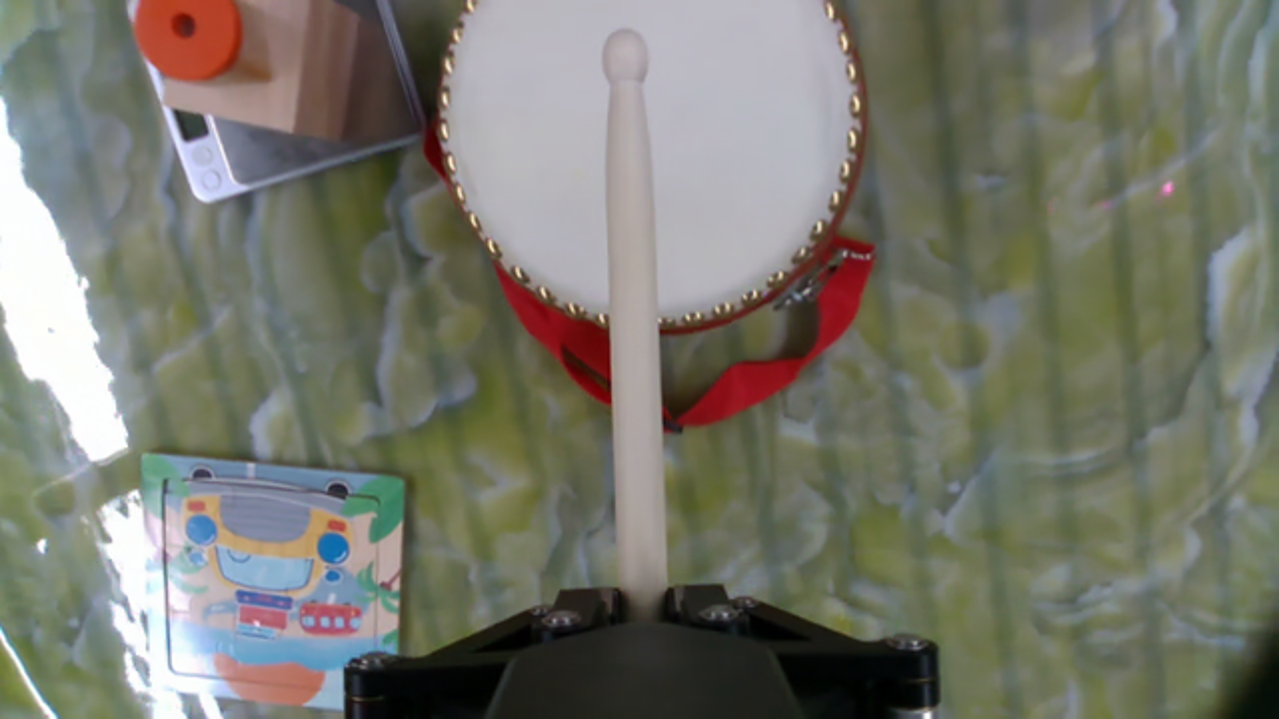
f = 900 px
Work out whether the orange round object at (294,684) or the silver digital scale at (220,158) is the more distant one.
The orange round object is the more distant one.
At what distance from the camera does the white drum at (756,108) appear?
It's about 347 millimetres away.
